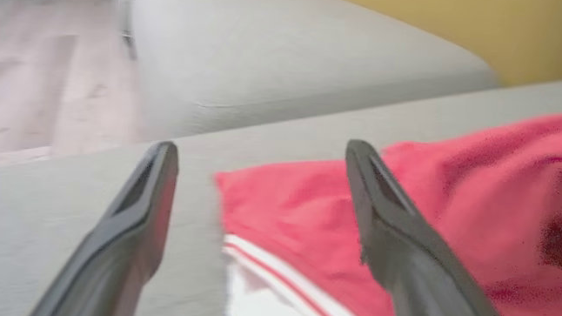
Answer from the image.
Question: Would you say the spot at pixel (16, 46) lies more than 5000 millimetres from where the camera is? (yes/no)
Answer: no

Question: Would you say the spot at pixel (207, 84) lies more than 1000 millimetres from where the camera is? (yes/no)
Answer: no

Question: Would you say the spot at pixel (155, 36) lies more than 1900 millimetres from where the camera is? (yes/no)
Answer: no

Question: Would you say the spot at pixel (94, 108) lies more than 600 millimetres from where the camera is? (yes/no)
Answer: yes

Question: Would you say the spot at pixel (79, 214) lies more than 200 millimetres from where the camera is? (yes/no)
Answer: yes

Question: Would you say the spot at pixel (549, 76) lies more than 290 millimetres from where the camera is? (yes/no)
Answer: yes

